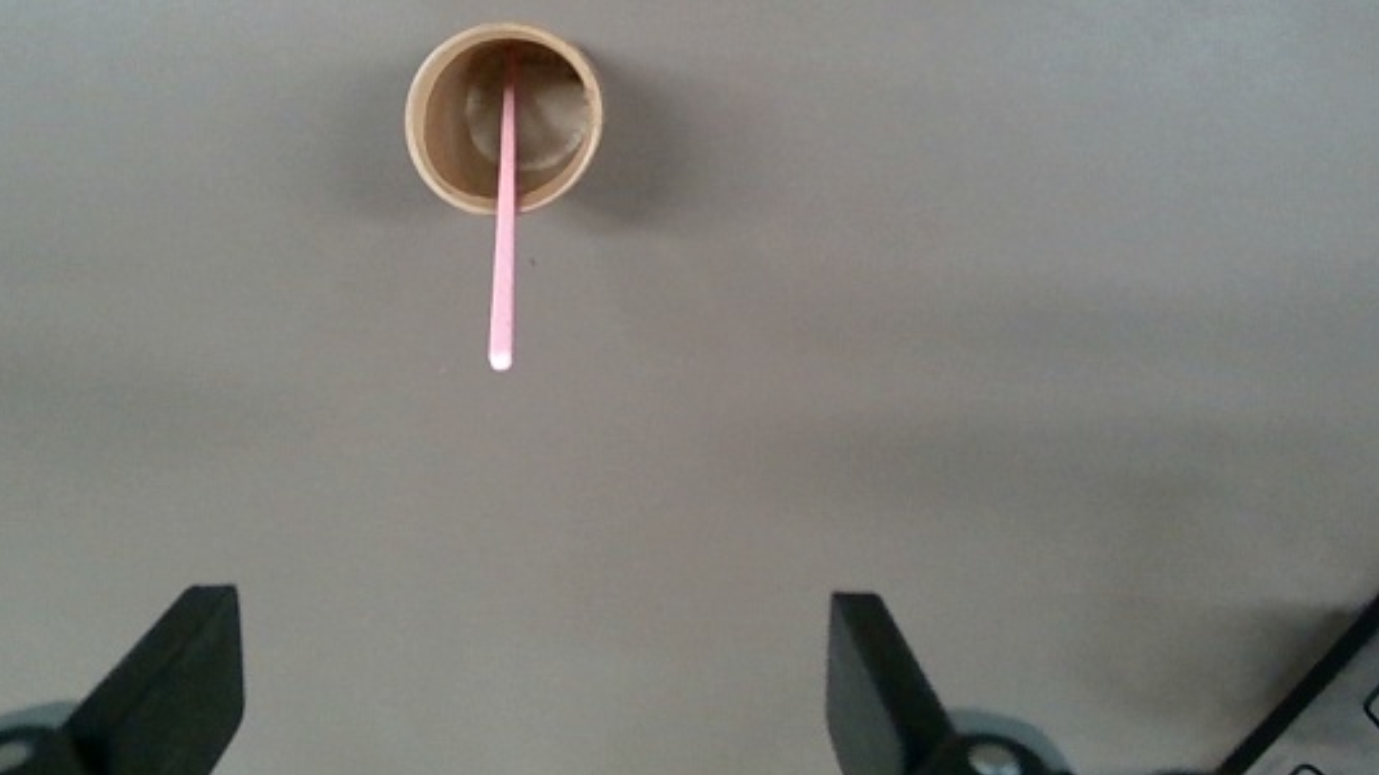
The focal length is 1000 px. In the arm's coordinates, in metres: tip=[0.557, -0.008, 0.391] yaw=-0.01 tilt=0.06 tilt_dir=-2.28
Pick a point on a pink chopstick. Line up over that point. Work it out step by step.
Pink chopstick: at (510, 104)
Where the gripper would land: (609, 248)
Offset right in the image ≈ -0.046 m
Offset up in the image ≈ 0.080 m
Image right, in the arm's axes = (cos(yaw), sin(yaw)) = (cos(-0.01), sin(-0.01)) = (1.000, -0.010)
Image up, in the arm's axes = (-sin(yaw), cos(yaw)) = (0.010, 1.000)
Move = offset right * image right + offset up * image up = -0.046 * (1.000, -0.010) + 0.080 * (0.010, 1.000) = (-0.045, 0.080) m
Goal = tip + move = (0.557, -0.008) + (-0.045, 0.080) = (0.512, 0.072) m
Length of the move = sqrt((-0.045)^2 + 0.080^2) = 0.092 m
Lined up to begin with (within 0.02 m)? 0.092 >= 0.02, so no
